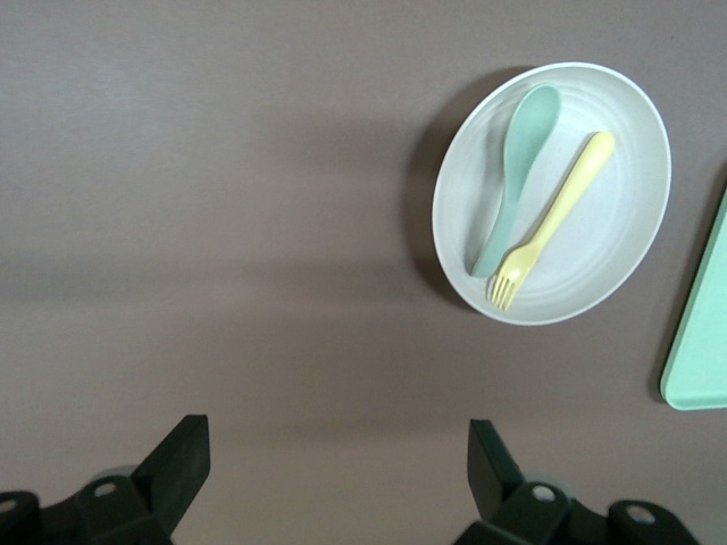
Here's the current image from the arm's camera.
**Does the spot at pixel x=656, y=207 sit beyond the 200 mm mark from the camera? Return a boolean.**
True

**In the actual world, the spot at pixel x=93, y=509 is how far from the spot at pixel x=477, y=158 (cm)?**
31.3 cm

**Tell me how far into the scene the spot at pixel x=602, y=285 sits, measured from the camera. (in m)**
0.373 m

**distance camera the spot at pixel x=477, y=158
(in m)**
0.336 m

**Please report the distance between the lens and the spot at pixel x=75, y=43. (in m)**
0.260 m

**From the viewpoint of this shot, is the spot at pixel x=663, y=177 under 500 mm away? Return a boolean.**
True

